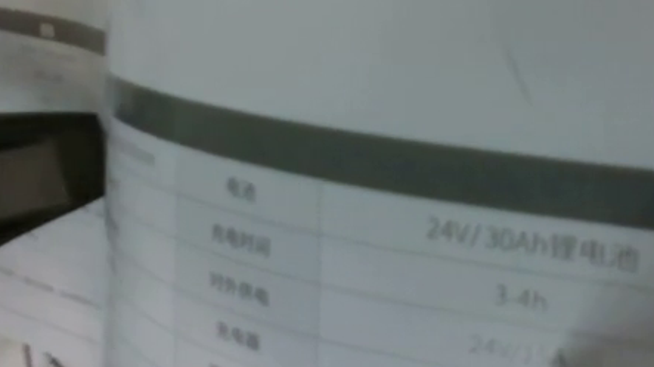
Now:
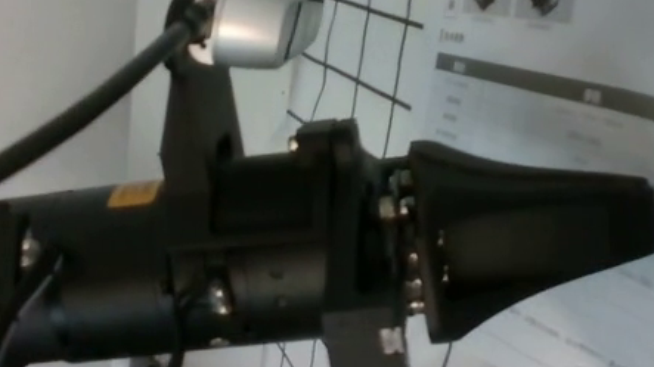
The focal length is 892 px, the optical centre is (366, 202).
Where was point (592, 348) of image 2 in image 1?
[84, 297]
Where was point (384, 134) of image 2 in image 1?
out of view
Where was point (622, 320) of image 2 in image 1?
[100, 265]
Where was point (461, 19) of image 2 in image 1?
out of view
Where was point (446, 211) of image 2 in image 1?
out of view
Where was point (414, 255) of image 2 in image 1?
out of view
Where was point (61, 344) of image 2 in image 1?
moved
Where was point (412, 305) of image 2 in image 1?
out of view
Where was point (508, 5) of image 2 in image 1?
out of view
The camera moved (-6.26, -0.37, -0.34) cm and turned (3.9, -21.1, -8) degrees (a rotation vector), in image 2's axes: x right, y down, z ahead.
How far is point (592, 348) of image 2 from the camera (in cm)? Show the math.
Match in image 1: (84, 297)
Lens distortion: small
Without the rotation = (84, 297) rotated by (-3.9, 21.1, 8) degrees = (405, 337)
Disparity in x = 405 - 592 = -187 px
Pixels from centre = 405 - 366 = 39 px
Depth = (focal length * move right - pixels from centre * move ahead) / disparity = (892 * (-6.26) - 39 * (-0.34)) / (-187) = (-5583.92 - (-13.26)) / (-187) = -5570.66 / (-187) = 29.8 cm
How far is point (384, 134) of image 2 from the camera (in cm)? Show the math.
Match in image 1: out of view, so can't triangulate
Depth by eye: about 47.4 cm
